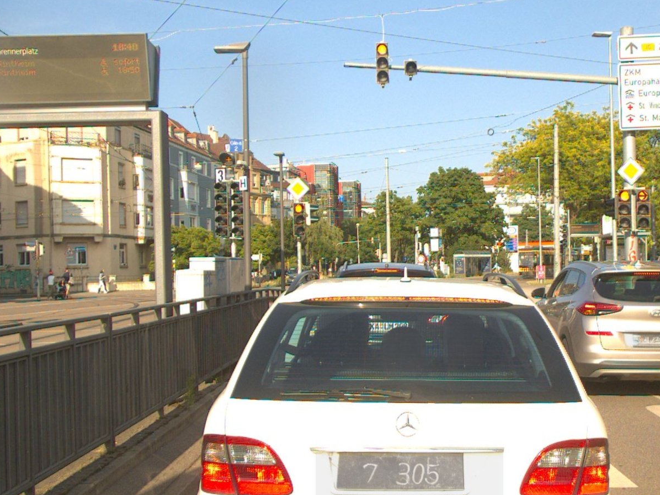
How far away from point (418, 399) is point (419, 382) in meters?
0.07

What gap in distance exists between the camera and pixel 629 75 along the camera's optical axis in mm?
18612

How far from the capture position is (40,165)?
75.7m

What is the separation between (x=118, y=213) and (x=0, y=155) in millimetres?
10568

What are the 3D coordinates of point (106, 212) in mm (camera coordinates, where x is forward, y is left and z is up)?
(77727, 18845, 2782)

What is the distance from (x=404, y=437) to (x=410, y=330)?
56 centimetres

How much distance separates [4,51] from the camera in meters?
8.66

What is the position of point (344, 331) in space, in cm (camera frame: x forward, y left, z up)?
(360, -6, -33)

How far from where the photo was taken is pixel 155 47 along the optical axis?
29.1 feet

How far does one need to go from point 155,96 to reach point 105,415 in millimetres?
3490

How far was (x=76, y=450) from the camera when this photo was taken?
228 inches

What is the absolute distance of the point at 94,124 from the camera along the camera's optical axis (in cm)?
871

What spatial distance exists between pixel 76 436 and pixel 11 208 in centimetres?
7606

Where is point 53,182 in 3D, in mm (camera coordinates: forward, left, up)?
(75224, 22488, 5050)

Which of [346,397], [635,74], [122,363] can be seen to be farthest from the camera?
[635,74]

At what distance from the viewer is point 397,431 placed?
3231 mm

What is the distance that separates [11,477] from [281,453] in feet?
7.14

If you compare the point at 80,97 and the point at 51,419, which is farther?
the point at 80,97

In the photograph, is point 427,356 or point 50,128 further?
point 50,128

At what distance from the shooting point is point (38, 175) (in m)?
75.8

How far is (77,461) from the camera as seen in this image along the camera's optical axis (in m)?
5.67

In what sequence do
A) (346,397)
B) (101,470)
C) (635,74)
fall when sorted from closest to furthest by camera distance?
(346,397) → (101,470) → (635,74)

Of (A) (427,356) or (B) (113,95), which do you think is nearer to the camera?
(A) (427,356)
